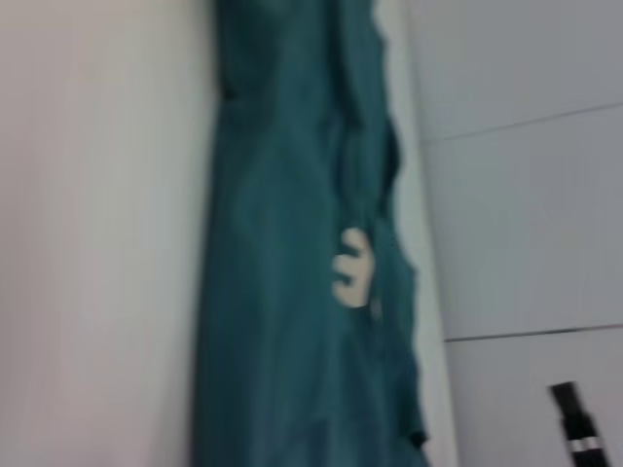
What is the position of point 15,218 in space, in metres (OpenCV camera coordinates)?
(-0.072, -0.005, 0.148)

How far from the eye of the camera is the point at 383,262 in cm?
46.9

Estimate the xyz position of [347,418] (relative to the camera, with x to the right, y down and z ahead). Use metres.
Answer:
(0.024, 0.104, 0.341)

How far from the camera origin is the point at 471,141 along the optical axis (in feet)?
3.593

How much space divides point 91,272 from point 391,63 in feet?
2.654

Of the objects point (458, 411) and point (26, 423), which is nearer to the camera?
point (26, 423)

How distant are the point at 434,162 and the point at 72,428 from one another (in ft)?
3.326

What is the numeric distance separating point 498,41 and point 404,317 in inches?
33.88

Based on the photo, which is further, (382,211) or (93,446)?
(382,211)

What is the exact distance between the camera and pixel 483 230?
1023mm

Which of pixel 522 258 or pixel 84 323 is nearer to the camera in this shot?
pixel 84 323

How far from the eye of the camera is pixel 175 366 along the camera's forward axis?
0.205 m

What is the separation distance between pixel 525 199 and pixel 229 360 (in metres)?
0.903

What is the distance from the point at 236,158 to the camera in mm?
254

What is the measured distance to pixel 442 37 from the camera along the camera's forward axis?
119.6 centimetres

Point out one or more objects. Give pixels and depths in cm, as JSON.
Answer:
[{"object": "shirt", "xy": [292, 292], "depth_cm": 28.7}]

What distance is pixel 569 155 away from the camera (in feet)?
3.360

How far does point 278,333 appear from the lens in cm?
26.1
